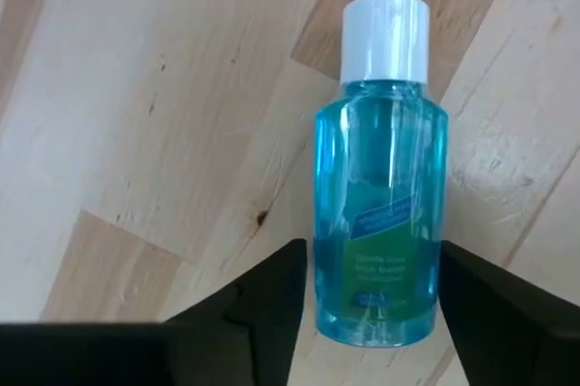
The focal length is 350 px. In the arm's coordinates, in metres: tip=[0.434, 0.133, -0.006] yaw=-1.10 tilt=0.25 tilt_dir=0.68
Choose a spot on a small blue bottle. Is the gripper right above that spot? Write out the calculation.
Small blue bottle: pixel (381, 219)
Spot straight below the gripper: (371, 253)
Gap right in the image ≈ 0.002 m
Gap up in the image ≈ 0.015 m
Image right, in the arm's axes = (cos(yaw), sin(yaw)) = (cos(-1.10), sin(-1.10)) = (0.454, -0.891)
Image up, in the arm's axes = (-sin(yaw), cos(yaw)) = (0.891, 0.454)
Move = gap right × image right + gap up × image up = 0.002 × (0.454, -0.891) + 0.015 × (0.891, 0.454) = (0.014, 0.005) m
Goal = tip + move = (0.434, 0.133) + (0.014, 0.005) = (0.448, 0.138) m
Distance to move = √(0.014² + 0.005²) = 0.015 m
Lined up (within 0.02 m)? 0.015 < 0.02, so yes
